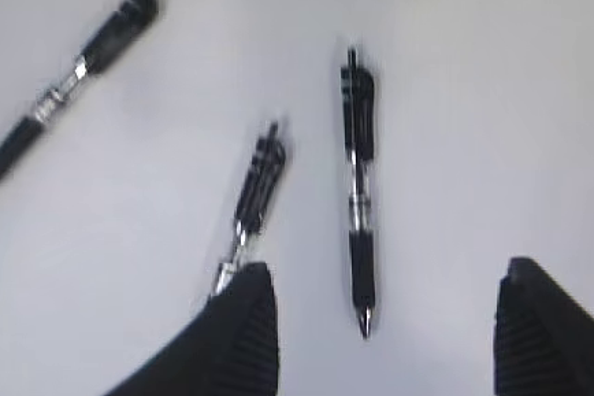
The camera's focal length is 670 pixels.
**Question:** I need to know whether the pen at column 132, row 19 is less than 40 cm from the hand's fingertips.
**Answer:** yep

